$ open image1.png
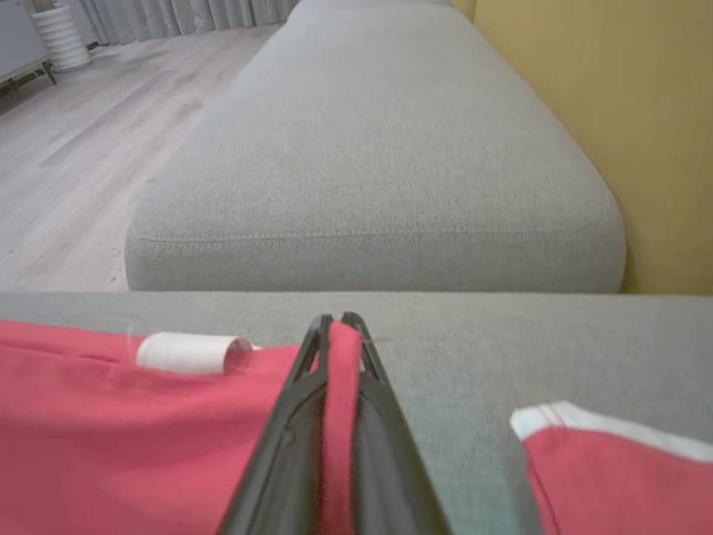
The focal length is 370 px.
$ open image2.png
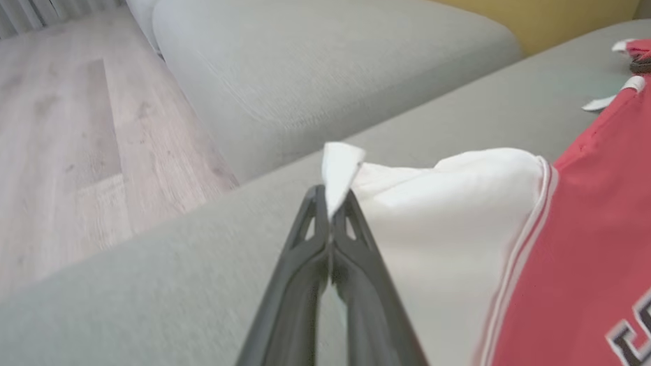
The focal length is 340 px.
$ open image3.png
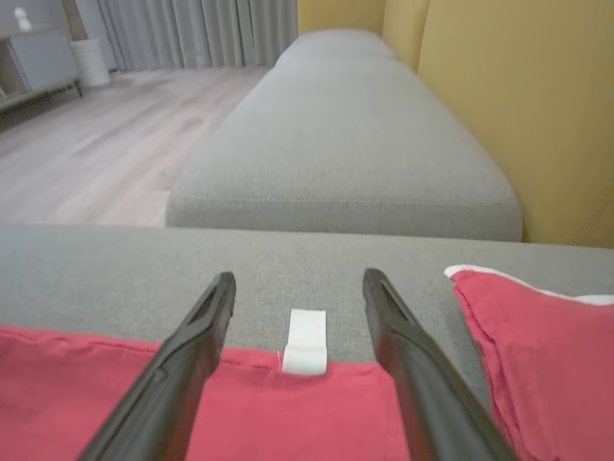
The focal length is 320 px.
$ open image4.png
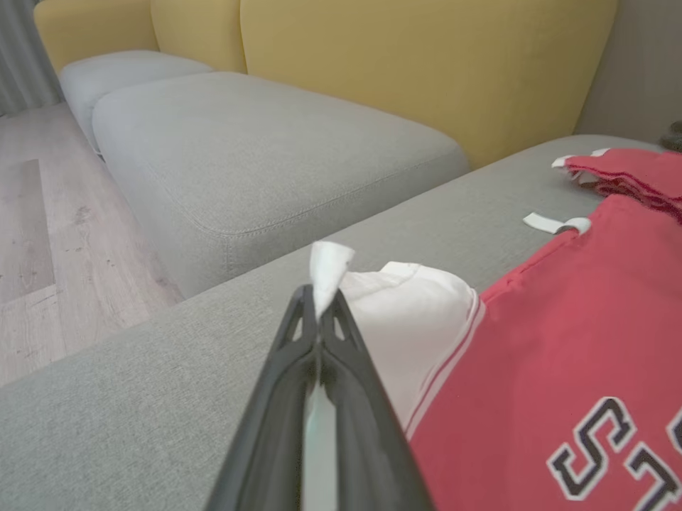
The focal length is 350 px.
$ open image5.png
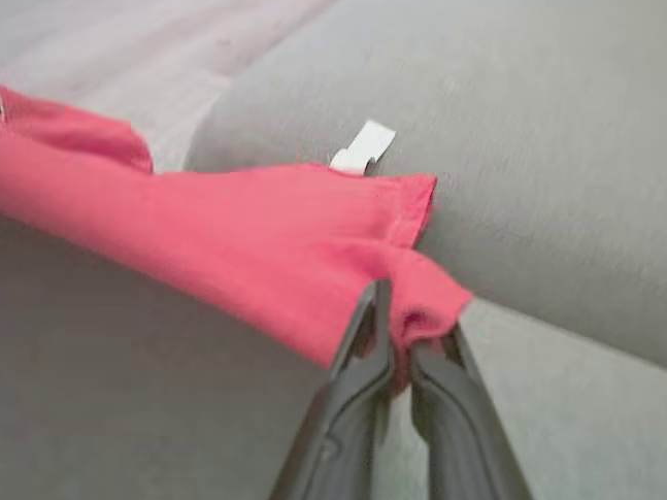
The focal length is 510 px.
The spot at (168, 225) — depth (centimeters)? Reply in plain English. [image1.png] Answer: The distance between the lens and the spot at (168, 225) is 38.4 cm.
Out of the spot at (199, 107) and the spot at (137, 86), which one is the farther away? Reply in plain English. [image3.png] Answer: Between the spot at (199, 107) and the spot at (137, 86), the greater distance from the camera belongs to the spot at (137, 86).
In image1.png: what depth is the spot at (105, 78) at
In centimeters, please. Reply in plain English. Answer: The spot at (105, 78) has a depth from the camera of 223.0 cm.
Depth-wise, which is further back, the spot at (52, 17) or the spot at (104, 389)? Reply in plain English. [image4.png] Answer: As for the spot at (52, 17) and the spot at (104, 389), the farther away is the spot at (52, 17).
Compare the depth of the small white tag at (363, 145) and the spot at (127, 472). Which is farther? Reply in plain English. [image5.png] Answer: Comparing the small white tag at (363, 145) with the spot at (127, 472), the object at greater depth is the small white tag at (363, 145).
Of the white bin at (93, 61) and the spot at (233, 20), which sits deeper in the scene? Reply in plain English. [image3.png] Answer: Comparing the spot at (233, 20) and the white bin at (93, 61), the more distant object is the spot at (233, 20).
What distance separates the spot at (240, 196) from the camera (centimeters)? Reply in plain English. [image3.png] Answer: The camera is separated from the spot at (240, 196) by 46.8 cm.
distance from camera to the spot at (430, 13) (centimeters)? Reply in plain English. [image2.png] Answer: The camera sees the spot at (430, 13) at a depth of 67.8 cm.
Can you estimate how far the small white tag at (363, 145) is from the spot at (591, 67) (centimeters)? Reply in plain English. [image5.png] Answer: The spot at (591, 67) and the small white tag at (363, 145) sit about 28.6 cm from each other.
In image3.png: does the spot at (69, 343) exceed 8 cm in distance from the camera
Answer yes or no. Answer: Yes
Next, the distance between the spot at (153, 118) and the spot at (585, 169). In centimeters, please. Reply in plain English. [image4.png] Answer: From the spot at (153, 118) to the spot at (585, 169) it is 86.1 cm.
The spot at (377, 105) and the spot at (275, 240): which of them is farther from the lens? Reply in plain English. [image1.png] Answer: Between the spot at (377, 105) and the spot at (275, 240), the one lying at greater depth is the spot at (377, 105).
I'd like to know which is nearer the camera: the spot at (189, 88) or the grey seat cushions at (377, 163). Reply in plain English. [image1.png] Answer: Weighing the spot at (189, 88) against the grey seat cushions at (377, 163) for camera distance, the nearer is the grey seat cushions at (377, 163).
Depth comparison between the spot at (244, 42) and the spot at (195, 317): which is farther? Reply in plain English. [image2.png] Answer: Between the spot at (244, 42) and the spot at (195, 317), the one lying at greater depth is the spot at (244, 42).
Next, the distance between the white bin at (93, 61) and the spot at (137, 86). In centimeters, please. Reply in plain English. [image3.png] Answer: The actual distance between the white bin at (93, 61) and the spot at (137, 86) is close to 40.9 cm.
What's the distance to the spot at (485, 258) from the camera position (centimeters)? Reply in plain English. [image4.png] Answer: The distance from the camera to the spot at (485, 258) is 32.3 cm.
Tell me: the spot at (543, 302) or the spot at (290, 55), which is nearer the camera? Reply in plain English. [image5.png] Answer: Looking at the spot at (543, 302) and the spot at (290, 55), what sits nearer the lens is the spot at (543, 302).
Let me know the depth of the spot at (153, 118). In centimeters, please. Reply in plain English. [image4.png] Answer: The spot at (153, 118) has a depth from the camera of 80.8 cm.
